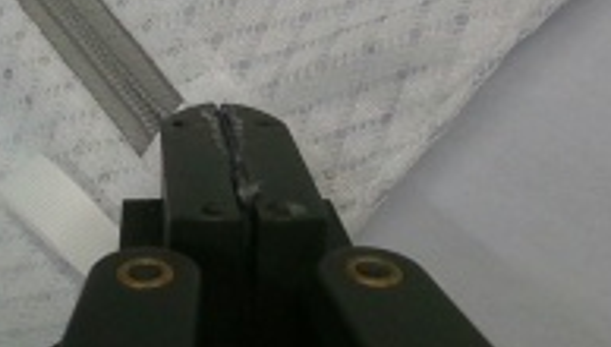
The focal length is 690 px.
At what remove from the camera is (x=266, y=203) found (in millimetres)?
76

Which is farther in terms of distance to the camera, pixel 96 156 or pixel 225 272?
pixel 96 156

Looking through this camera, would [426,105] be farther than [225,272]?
Yes

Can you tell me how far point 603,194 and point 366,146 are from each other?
0.123ft

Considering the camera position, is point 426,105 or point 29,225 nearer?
point 29,225

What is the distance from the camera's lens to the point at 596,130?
11.8 centimetres

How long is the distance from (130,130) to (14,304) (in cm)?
3.0

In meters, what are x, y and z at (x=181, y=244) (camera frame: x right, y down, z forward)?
(-0.014, 0.008, 0.074)

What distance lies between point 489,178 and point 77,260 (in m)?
0.065

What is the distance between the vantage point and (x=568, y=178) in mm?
115

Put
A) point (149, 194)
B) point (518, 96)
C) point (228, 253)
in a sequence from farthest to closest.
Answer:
point (518, 96) → point (149, 194) → point (228, 253)

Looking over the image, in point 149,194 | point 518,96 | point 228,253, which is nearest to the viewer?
point 228,253

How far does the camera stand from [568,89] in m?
0.121

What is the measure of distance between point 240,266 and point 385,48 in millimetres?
48

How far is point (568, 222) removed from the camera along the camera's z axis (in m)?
0.112

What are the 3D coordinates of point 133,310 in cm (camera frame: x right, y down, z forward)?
(-1.6, 1.3, 6.2)

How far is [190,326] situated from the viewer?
6.1cm

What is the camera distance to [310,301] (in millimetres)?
73

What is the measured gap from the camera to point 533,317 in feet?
0.348

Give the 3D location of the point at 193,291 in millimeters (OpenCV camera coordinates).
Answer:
(-11, 11, 65)

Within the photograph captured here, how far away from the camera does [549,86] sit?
0.122 metres

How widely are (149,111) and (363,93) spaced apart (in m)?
0.032

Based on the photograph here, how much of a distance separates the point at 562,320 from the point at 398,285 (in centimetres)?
4.6
